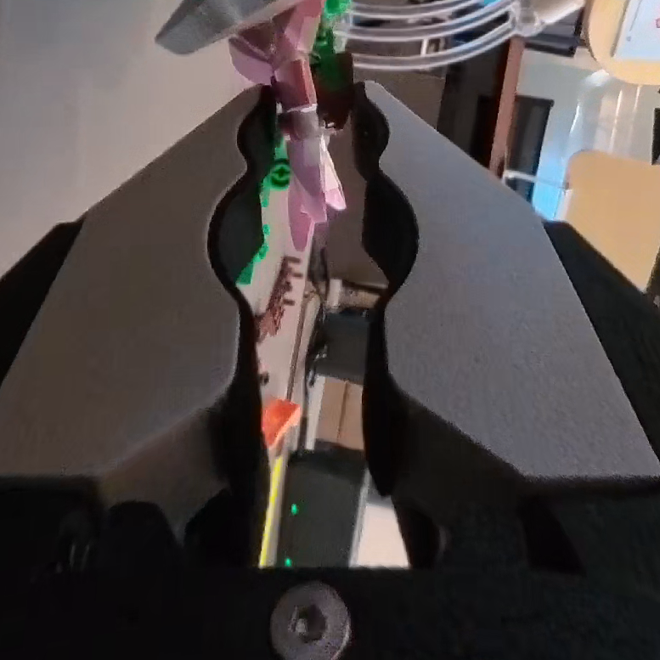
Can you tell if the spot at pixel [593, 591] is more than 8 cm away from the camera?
no
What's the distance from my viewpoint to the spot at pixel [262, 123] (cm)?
11.6 cm
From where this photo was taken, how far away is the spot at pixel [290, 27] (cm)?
12.3 cm
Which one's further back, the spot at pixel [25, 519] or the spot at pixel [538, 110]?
the spot at pixel [538, 110]
